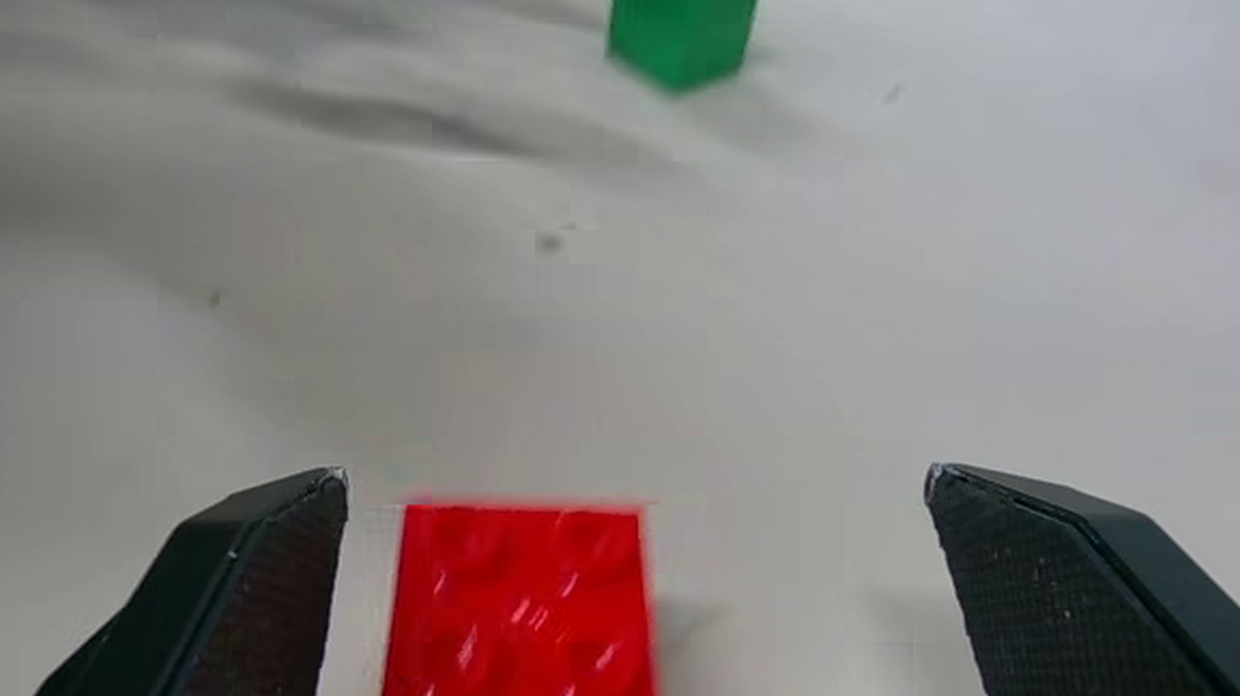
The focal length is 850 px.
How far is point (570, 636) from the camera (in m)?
0.101
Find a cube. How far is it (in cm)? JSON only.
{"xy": [521, 626], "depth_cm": 10.1}
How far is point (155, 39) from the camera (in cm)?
24.4
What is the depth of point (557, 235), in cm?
20.3
